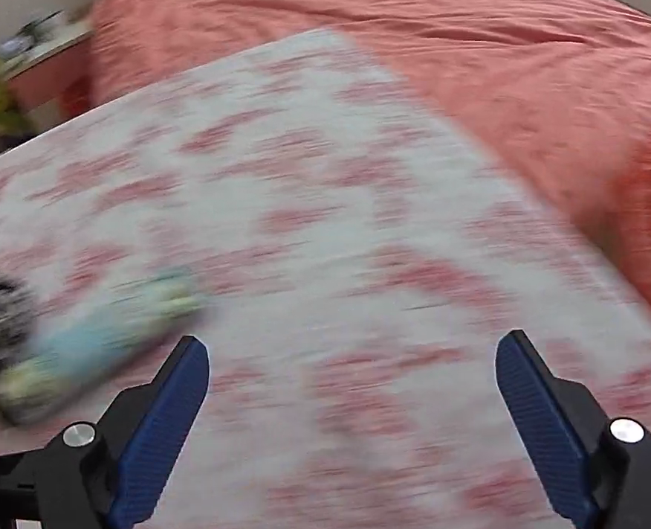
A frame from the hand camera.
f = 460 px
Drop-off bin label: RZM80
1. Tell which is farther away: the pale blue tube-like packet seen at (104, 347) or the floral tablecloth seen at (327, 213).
The floral tablecloth
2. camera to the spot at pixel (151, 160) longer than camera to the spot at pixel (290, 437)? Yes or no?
Yes
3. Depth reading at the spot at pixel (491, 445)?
15.7 cm
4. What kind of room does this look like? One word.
Bedroom
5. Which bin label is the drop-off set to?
The drop-off bin label is RZM80.
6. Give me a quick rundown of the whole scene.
Two dark gripper fingers with blue pads reach in over a white cloth with a blurry red or pink pattern. A pale blue and yellowish tube-like item lies at the left, next to something dark at the edge of the frame. Behind the cloth is a bed with a coral cover, and the picture has motion blur.
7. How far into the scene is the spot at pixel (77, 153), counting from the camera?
33.4 cm
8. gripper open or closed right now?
Open, jaws wide apart
